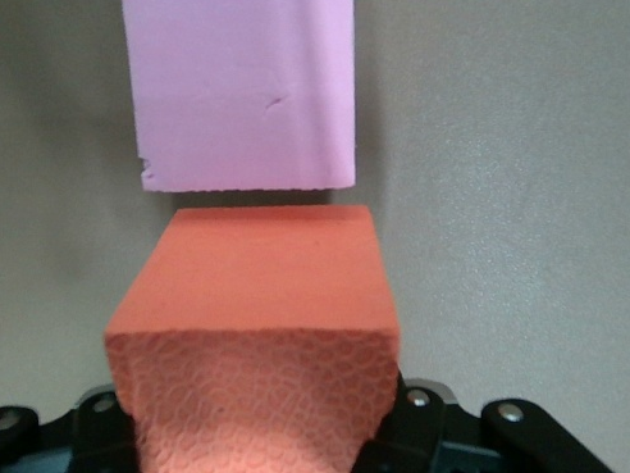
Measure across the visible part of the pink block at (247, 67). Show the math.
Physical size: about 5.8 cm
Edges: (131, 74), (352, 62)
Size in pixels = sqrt((352 - 131)^2 + (74 - 62)^2) = 221 px
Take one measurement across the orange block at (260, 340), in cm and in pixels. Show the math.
Physical size: about 5.8 cm
Edges: (105, 340), (398, 340)
Size in pixels = 398 - 105 = 293 px
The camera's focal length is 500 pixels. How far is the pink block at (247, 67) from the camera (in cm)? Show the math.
Depth = focal length * physical size / size in pixels = 500 * 5.8 / 221 = 13.1 cm
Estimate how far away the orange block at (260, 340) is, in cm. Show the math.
Depth = focal length * physical size / size in pixels = 500 * 5.8 / 293 = 9.9 cm
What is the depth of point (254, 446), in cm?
10.3
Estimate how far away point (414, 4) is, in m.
0.175
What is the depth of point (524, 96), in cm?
18.0
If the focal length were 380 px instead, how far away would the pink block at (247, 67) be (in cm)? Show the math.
Depth = focal length * physical size / size in pixels = 380 * 5.8 / 221 = 10.0 cm
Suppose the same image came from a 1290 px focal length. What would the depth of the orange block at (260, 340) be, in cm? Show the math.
Depth = focal length * physical size / size in pixels = 1290 * 5.8 / 293 = 25.5 cm
